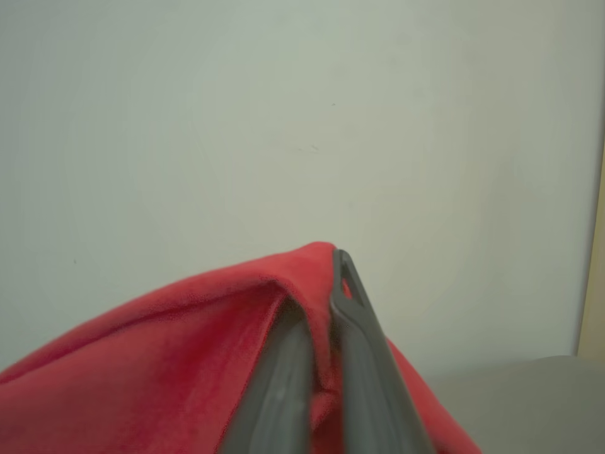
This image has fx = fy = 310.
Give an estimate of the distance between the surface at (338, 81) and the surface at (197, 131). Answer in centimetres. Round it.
distance from the surface at (338, 81) to the surface at (197, 131) is roughly 31 cm
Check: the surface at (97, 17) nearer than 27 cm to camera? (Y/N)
N.
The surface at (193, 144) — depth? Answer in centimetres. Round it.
The surface at (193, 144) sits 60 cm from the camera.
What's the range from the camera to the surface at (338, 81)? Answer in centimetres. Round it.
Along the camera's viewing axis, the surface at (338, 81) is 65 cm out.
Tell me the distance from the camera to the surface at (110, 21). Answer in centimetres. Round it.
The range from the camera to the surface at (110, 21) is 54 cm.
